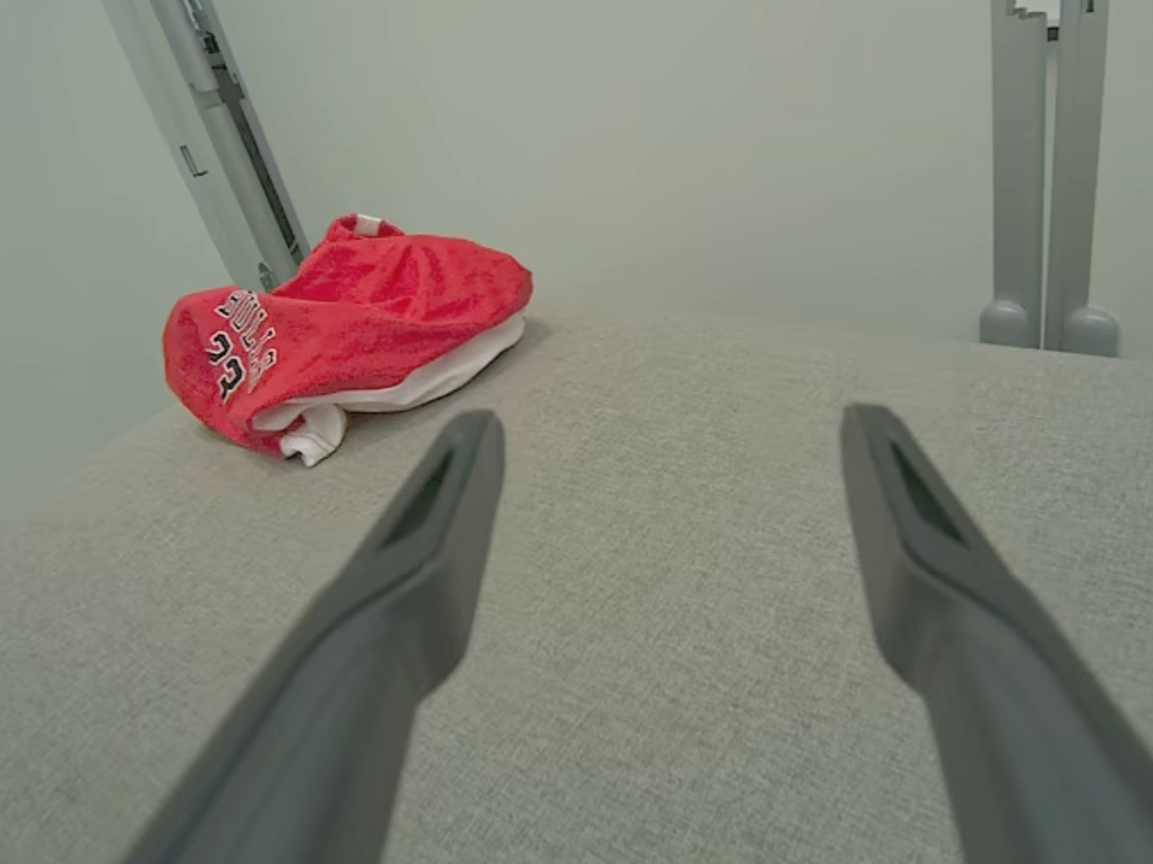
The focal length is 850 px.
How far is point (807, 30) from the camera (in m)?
0.711
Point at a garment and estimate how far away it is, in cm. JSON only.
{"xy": [336, 333], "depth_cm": 43.8}
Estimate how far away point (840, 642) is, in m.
0.270
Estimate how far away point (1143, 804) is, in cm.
6.0
